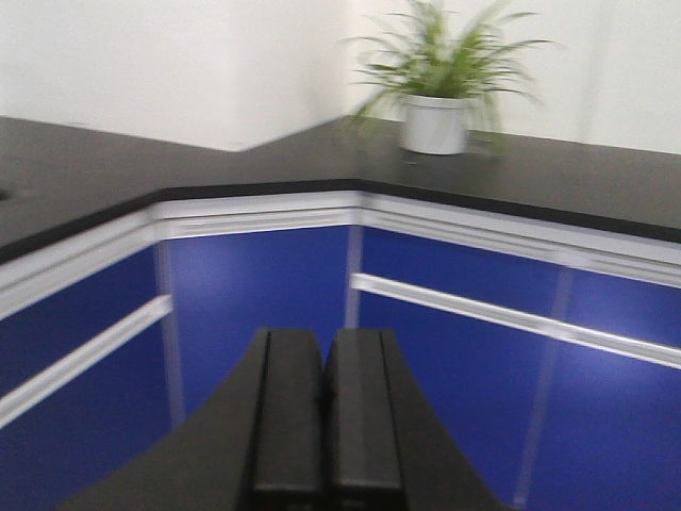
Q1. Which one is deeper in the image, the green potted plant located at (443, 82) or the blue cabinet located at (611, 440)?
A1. The green potted plant

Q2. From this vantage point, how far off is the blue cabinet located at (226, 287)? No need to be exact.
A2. 98 centimetres

